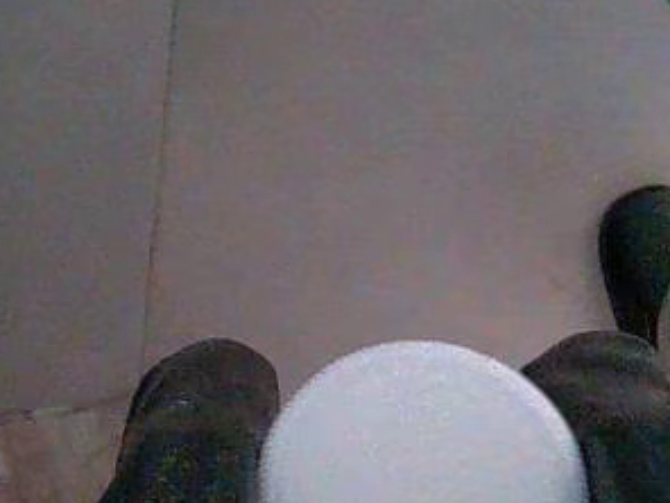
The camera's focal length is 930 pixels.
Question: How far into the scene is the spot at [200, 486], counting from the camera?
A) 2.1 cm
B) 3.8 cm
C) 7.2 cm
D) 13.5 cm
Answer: C) 7.2 cm

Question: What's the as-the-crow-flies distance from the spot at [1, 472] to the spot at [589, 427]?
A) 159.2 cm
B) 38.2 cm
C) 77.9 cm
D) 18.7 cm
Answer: C) 77.9 cm

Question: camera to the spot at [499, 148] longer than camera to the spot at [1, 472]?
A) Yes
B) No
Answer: B) No

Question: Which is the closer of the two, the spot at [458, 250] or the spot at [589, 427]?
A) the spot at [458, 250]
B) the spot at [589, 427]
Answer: B) the spot at [589, 427]

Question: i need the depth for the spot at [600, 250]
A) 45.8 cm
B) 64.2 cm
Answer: B) 64.2 cm

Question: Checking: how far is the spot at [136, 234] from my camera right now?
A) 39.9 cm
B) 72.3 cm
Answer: B) 72.3 cm

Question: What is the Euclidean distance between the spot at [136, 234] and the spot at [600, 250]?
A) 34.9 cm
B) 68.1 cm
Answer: A) 34.9 cm

